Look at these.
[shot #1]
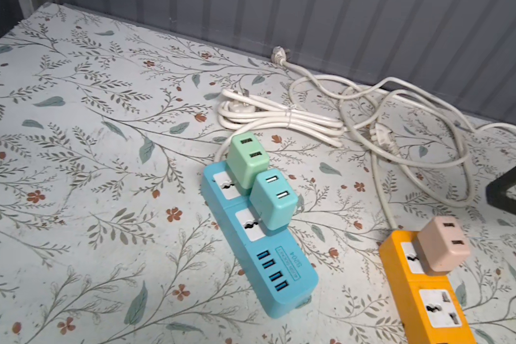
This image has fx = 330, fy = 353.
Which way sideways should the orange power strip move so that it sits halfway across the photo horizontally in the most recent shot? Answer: left
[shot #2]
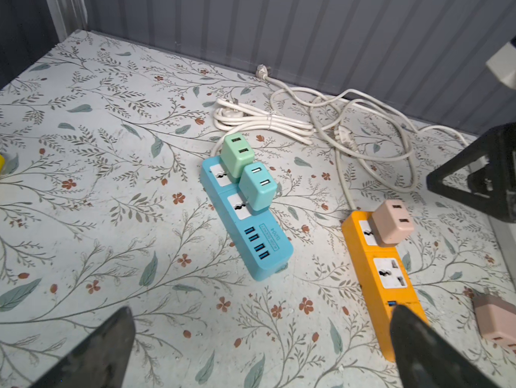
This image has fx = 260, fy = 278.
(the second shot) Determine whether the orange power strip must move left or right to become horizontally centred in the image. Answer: left
